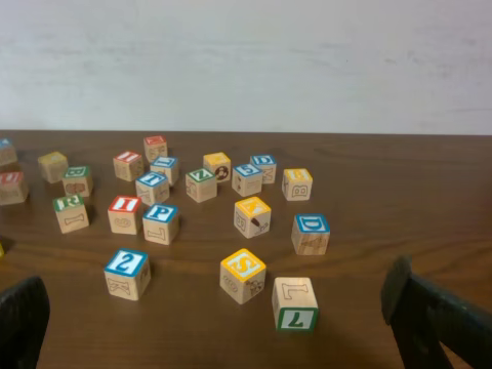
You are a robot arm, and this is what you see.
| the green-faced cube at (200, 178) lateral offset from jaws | 1.7 cm to the left |
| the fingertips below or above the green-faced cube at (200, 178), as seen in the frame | below |
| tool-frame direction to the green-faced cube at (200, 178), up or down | down |
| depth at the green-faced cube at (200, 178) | 41.3 cm |
